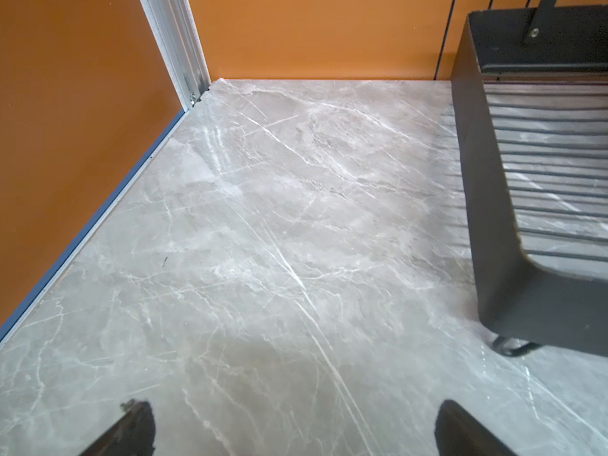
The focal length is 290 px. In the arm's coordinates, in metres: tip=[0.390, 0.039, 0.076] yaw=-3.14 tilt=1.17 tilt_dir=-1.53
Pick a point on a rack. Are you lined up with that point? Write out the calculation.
Rack: pixel (594, 183)
Where the gripper would land if lowered straight down: (305, 452)
Error right in the picture ≈ 0.228 m
Error up in the picture ≈ 0.157 m
Picture right, in the arm's axes = (cos(yaw), sin(yaw)) = (cos(-3.14), sin(-3.14)) = (-1.000, -0.002)
Picture up, in the arm's axes = (-sin(yaw), cos(yaw)) = (0.002, -1.000)
Move = error right × picture right + error up × picture up = 0.228 × (-1.000, -0.002) + 0.157 × (0.002, -1.000) = (-0.228, -0.157) m
New position = tip + move = (0.390, 0.039) + (-0.228, -0.157) = (0.162, -0.118) m
Distance to move = √((-0.228)² + (-0.157)²) = 0.277 m
Lined up (within 0.02 m)? 0.277 ≥ 0.02, so no
